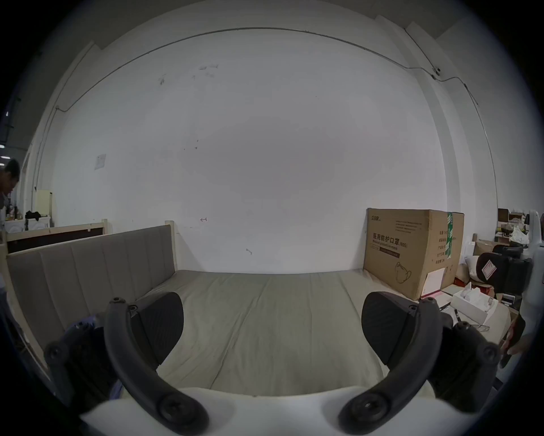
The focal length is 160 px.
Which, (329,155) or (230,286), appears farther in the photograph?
(329,155)

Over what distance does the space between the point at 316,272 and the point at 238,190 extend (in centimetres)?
83.4

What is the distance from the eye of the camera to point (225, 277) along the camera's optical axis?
3.396 feet

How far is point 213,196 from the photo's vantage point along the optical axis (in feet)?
3.610

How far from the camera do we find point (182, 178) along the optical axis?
108.1cm

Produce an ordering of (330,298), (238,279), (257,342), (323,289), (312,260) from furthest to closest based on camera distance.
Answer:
(312,260) > (238,279) > (323,289) > (330,298) > (257,342)

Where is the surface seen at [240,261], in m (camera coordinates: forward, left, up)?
(1.129, 0.229, -0.306)

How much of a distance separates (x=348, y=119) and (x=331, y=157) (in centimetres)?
42.4

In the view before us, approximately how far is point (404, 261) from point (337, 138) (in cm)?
100.7

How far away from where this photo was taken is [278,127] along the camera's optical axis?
43.00 inches

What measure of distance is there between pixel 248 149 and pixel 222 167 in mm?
229

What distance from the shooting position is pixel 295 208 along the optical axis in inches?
44.56

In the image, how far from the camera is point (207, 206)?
1101mm

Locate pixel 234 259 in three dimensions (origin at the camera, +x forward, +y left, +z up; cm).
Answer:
(112.7, 27.2, -29.6)

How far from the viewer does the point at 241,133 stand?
3.556 ft

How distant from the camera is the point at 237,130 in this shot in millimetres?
1081

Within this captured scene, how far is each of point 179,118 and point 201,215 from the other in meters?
0.883

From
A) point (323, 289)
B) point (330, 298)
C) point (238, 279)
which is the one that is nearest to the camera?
point (330, 298)

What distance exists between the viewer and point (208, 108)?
1.059 m

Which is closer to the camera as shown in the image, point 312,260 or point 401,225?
point 401,225

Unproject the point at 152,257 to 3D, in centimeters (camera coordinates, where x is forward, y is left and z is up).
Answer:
(79.0, 72.6, -23.6)

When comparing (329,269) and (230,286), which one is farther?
(329,269)

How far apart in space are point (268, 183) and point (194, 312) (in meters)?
0.909
